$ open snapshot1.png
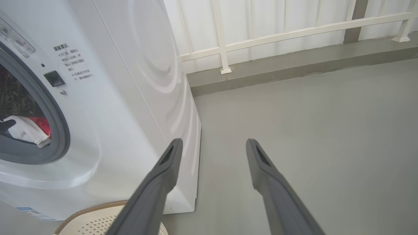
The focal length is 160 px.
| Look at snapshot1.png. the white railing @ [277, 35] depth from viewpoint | 93.4 centimetres |
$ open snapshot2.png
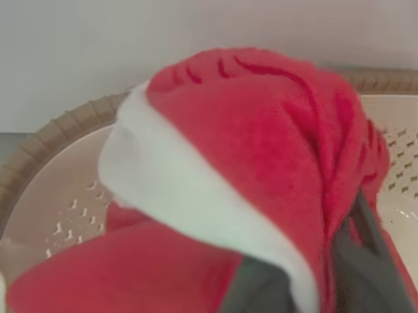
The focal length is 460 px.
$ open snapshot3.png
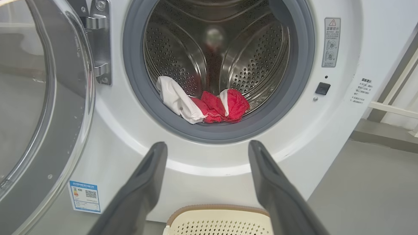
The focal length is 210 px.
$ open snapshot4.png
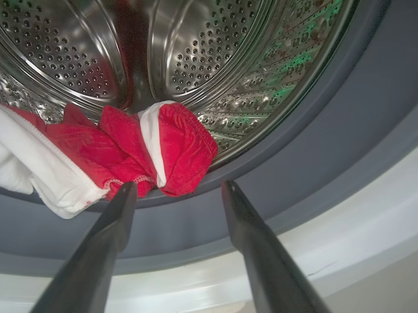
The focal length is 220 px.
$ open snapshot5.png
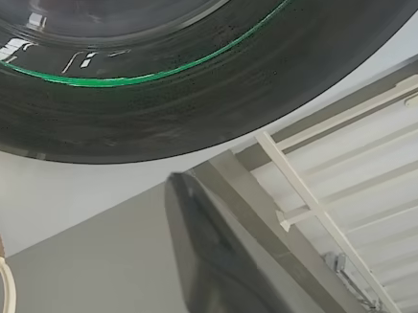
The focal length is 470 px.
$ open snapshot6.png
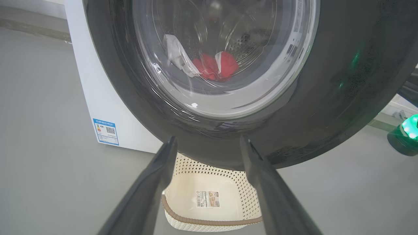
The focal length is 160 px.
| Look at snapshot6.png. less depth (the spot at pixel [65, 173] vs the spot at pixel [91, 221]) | The spot at pixel [91, 221] |
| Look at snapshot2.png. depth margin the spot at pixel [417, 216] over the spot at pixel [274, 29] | 11.6 centimetres |
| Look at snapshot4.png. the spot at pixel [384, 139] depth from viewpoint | 10.4 centimetres |
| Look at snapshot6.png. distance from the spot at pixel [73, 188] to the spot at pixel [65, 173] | 6.0 centimetres |
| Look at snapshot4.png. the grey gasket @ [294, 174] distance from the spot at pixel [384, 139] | 5.1 centimetres |
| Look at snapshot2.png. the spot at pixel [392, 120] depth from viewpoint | 23.8 centimetres |
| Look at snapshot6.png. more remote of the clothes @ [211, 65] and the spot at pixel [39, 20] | The spot at pixel [39, 20] |
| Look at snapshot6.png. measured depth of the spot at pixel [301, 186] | 64.8 centimetres |
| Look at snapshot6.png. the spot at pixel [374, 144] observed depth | 104.7 centimetres |
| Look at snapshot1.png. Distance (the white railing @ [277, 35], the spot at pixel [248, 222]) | 96.0 centimetres |
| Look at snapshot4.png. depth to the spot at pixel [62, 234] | 16.1 centimetres |
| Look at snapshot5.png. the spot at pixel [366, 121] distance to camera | 155.5 centimetres |
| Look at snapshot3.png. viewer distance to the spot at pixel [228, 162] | 47.6 centimetres |
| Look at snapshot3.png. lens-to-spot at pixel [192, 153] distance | 46.6 centimetres |
